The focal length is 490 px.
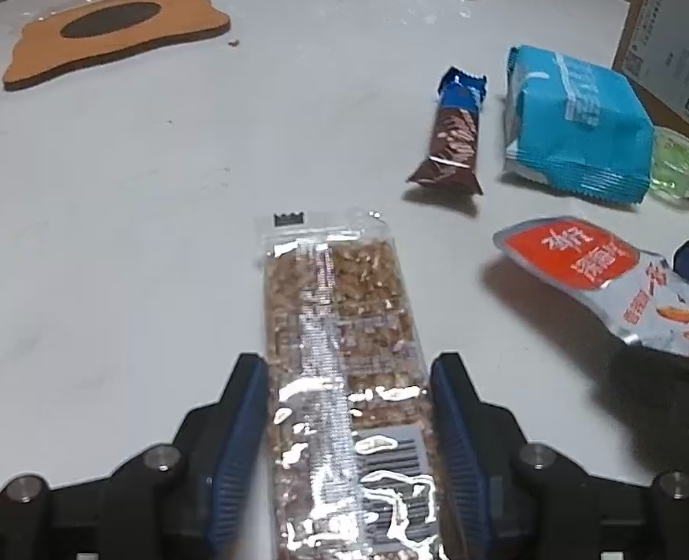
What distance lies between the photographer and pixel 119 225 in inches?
7.18

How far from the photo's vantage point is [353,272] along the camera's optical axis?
15.2 cm

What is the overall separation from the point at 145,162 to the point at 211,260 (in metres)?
0.08

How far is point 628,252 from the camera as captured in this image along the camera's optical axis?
15.6cm

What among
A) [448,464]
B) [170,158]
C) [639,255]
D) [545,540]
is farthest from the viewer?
[170,158]

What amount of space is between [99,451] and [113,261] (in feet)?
0.25

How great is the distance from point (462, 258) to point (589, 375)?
0.07 metres

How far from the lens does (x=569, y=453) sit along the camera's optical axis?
126 mm

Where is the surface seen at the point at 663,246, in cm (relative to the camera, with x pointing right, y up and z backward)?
(14.7, 1.2, -18.7)

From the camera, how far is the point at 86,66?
291 millimetres

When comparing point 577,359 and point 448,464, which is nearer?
point 448,464

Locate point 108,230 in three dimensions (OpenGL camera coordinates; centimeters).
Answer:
(-9.7, 1.9, -18.0)

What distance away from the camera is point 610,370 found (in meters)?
0.13

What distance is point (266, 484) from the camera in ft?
0.39

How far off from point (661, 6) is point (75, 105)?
0.37m

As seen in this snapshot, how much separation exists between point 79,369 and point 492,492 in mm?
127

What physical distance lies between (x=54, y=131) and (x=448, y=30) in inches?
12.09

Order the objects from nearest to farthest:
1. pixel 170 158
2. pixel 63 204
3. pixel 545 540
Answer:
pixel 545 540
pixel 63 204
pixel 170 158

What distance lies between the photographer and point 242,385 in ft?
0.37

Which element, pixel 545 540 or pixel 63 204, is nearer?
pixel 545 540

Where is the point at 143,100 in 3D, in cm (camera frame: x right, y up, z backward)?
(-12.0, 10.4, -25.3)

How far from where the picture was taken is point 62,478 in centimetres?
11.3
